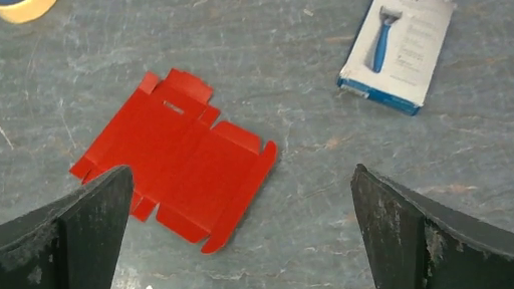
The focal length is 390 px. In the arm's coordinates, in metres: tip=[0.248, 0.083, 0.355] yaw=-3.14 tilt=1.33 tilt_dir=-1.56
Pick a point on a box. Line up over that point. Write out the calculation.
Box: pixel (392, 75)
Where the gripper would land: (258, 270)
Gap right in the picture ≈ 0.186 m
Gap up in the picture ≈ 0.240 m
Picture right, in the arm's axes = (cos(yaw), sin(yaw)) = (cos(-3.14), sin(-3.14)) = (-1.000, -0.002)
Picture up, in the arm's axes = (-sin(yaw), cos(yaw)) = (0.002, -1.000)
Move = gap right × picture right + gap up × picture up = 0.186 × (-1.000, -0.002) + 0.240 × (0.002, -1.000) = (-0.186, -0.240) m
New position = tip + move = (0.248, 0.083) + (-0.186, -0.240) = (0.062, -0.157) m
Length of the move = √((-0.186)² + (-0.240)²) = 0.304 m
Lined up before moving (within 0.02 m)? 0.304 ≥ 0.02, so no
